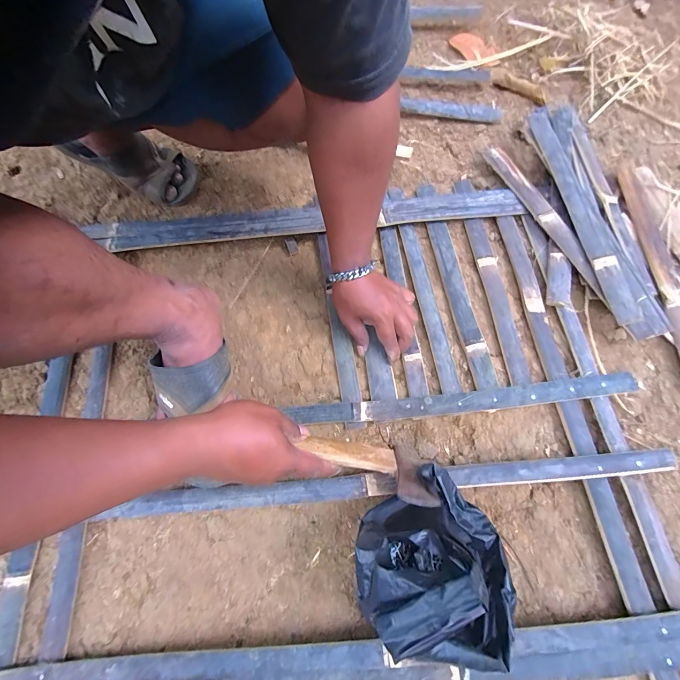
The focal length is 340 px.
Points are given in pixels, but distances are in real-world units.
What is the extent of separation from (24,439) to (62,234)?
0.16 metres

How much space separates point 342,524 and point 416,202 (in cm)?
50.6

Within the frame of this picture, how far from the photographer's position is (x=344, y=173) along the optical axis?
34.3cm

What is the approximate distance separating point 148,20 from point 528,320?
1.752 feet

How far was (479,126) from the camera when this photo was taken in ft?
2.18

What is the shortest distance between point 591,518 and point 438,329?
30.1 cm

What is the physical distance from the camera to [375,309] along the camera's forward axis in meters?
0.45

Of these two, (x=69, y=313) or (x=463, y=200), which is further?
(x=463, y=200)

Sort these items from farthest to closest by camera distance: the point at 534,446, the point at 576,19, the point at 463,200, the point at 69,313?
the point at 576,19
the point at 463,200
the point at 534,446
the point at 69,313

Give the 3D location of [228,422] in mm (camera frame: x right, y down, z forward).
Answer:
(-101, 75, 307)

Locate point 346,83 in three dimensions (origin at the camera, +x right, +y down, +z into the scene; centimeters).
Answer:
(0.5, -20.9, 27.5)

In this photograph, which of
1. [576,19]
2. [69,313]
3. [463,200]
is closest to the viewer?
[69,313]

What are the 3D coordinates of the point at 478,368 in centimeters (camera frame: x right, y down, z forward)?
(19.6, 4.0, 47.7)

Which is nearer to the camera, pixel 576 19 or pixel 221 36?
pixel 221 36

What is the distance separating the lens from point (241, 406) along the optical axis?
324 millimetres

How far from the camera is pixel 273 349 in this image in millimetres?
513

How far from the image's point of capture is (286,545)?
41.8 cm

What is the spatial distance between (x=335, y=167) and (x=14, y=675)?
0.63 m

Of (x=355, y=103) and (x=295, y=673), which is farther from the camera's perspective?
(x=295, y=673)

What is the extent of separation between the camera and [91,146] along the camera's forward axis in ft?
1.76

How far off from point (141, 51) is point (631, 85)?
0.91 metres

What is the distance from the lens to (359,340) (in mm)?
485

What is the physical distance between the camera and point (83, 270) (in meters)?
0.29
